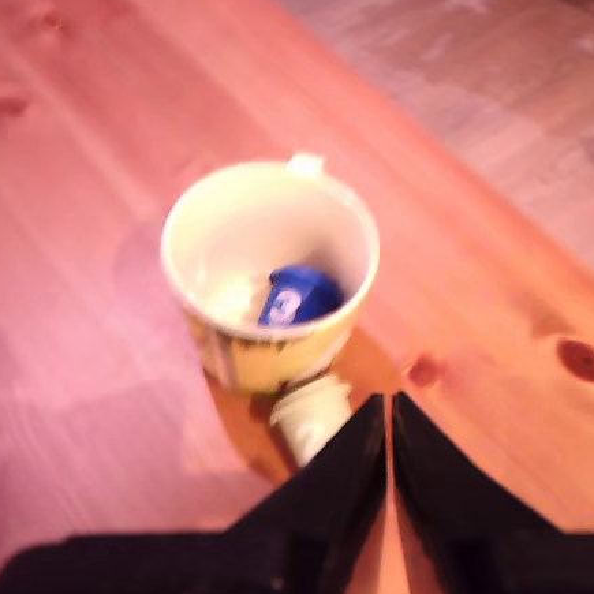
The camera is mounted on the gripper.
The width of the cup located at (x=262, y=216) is 0.079 metres.
